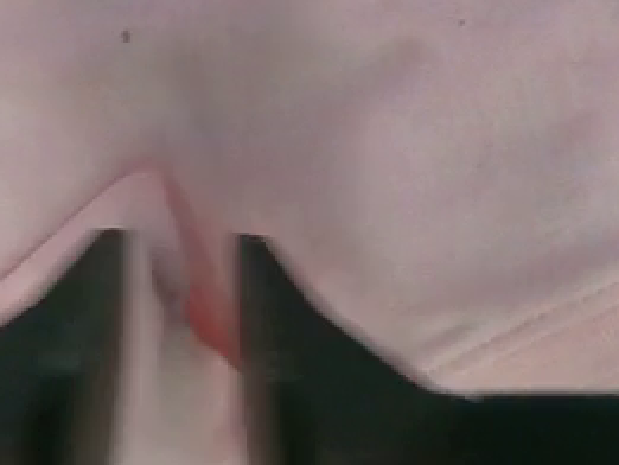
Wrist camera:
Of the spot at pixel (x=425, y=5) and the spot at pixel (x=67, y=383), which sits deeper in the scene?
the spot at pixel (x=425, y=5)
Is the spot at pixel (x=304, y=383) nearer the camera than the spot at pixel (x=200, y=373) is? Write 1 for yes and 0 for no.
1
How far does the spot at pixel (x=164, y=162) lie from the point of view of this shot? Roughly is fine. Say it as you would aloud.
sixteen centimetres
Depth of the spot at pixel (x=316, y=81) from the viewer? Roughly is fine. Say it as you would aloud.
fifteen centimetres
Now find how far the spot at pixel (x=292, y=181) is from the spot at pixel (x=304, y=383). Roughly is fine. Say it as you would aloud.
eight centimetres
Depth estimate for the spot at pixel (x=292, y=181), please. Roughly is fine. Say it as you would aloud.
sixteen centimetres
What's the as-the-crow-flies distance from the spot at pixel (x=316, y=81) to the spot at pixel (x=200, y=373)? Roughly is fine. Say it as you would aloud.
six centimetres
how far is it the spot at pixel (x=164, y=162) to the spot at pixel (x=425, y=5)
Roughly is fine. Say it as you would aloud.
five centimetres
